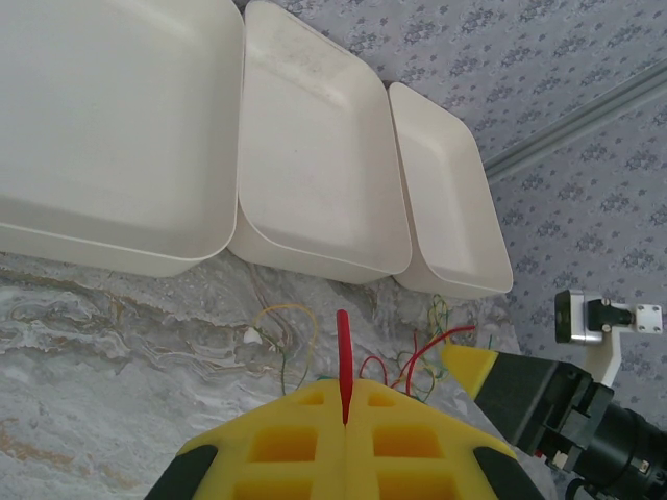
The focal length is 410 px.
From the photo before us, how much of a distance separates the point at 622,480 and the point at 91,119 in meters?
0.53

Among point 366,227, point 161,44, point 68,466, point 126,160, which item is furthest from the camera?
point 366,227

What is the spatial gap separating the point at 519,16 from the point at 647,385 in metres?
0.64

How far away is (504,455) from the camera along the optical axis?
0.06 meters

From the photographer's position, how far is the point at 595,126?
820 mm

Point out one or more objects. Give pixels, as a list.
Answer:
- red cable [343, 359]

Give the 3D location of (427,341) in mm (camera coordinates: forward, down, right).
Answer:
(624, 138, 136)

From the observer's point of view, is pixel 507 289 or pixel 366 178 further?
pixel 507 289

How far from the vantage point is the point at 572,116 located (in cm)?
83.0

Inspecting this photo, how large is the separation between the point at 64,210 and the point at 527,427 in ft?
1.33

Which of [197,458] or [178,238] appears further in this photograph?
[178,238]

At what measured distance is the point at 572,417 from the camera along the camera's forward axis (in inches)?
9.87

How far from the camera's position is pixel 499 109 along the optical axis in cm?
80.4

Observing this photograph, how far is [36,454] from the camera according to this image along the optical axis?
29.3 cm

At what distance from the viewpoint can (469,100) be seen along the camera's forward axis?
770 millimetres

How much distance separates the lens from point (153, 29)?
1.620ft

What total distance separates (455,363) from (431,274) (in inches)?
11.45

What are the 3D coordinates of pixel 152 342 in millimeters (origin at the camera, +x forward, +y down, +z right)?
(372, 84, -170)
